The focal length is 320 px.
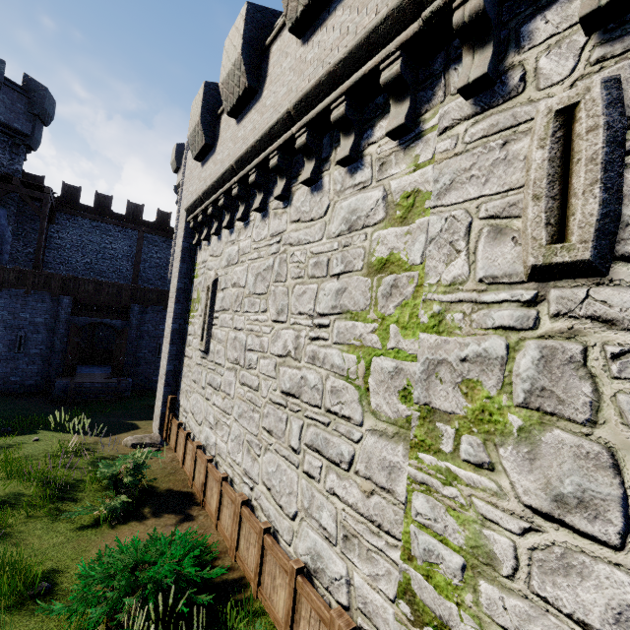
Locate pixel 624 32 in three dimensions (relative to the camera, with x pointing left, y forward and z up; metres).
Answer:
(-2.34, 2.38, 2.13)

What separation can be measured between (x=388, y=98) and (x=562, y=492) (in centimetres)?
488

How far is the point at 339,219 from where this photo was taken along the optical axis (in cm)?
499

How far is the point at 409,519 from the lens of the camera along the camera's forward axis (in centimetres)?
336

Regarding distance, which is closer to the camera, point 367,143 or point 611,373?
point 611,373

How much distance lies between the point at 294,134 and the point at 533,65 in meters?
3.78

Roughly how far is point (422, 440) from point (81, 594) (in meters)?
5.39

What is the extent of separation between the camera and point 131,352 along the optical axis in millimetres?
17391

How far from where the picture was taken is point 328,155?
5.44 m

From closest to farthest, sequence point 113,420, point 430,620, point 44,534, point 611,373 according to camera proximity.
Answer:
point 611,373
point 430,620
point 44,534
point 113,420

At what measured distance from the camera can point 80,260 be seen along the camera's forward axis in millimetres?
21734

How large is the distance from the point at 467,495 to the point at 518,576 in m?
0.62

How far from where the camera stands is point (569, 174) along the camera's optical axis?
8.26 feet

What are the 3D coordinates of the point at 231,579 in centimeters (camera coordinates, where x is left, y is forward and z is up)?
(148, 560, -470)

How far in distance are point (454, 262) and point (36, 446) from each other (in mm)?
12471

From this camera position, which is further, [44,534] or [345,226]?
[44,534]

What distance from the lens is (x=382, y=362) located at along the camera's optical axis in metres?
3.95

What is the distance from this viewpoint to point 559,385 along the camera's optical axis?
2.46 m

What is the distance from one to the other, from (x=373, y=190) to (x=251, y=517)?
5.93m

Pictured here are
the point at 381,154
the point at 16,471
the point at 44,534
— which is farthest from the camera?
the point at 16,471

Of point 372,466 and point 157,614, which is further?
point 157,614

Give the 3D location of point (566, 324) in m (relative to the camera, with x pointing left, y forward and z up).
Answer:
(-1.97, 2.46, -0.07)

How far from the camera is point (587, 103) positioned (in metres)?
2.41
